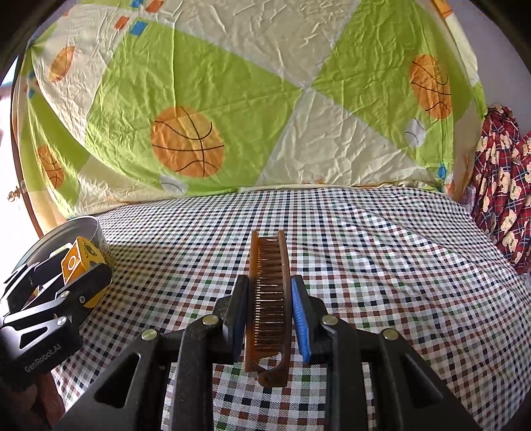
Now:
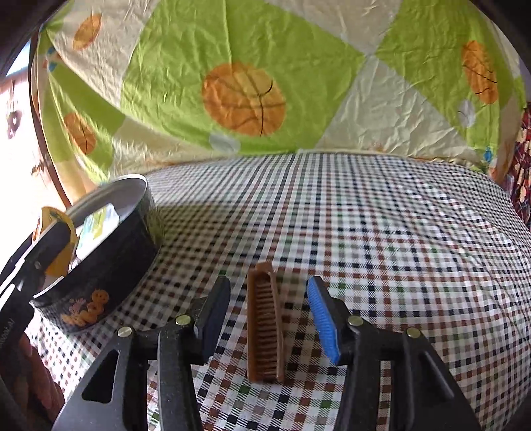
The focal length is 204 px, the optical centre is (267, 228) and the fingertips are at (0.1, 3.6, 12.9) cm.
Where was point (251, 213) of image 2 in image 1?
[183, 254]
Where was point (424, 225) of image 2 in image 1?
[352, 258]
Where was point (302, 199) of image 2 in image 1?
[230, 240]
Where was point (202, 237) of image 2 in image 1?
[141, 276]
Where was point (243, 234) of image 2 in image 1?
[173, 275]
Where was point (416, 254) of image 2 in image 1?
[334, 290]
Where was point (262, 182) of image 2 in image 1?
[199, 223]
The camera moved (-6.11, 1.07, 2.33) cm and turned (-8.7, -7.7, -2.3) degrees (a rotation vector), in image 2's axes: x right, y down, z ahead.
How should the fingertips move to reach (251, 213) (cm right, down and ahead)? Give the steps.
Match in image 1: (183, 254)
Lens distortion: too large to triangulate
Depth by eye ≈ 26.4 cm
Right of the camera = (x − centre x) × depth / focal length = (251 − 267) × 26.4 / 204 = -2.1 cm
Down from the camera = (y − centre y) × depth / focal length = (213 − 228) × 26.4 / 204 = -1.9 cm
Offset = (right, down, depth) − fingertips = (-2.1, -1.9, 26.4) − (0.1, 3.6, 12.9) = (-2.2, -5.5, 13.5) cm
Would the fingertips close on that exact spot? no
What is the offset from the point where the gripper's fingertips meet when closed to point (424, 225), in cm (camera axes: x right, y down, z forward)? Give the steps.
Match in image 1: (352, 258)
Lens distortion: too large to triangulate
Depth by eye ≈ 20.0 cm
Right of the camera ≈ 19.6 cm
Down from the camera ≈ -0.3 cm
Offset = (right, down, depth) − fingertips = (19.6, -0.3, 20.0) − (0.1, 3.6, 12.9) = (19.5, -3.9, 7.1) cm
Would the fingertips close on that exact spot? no
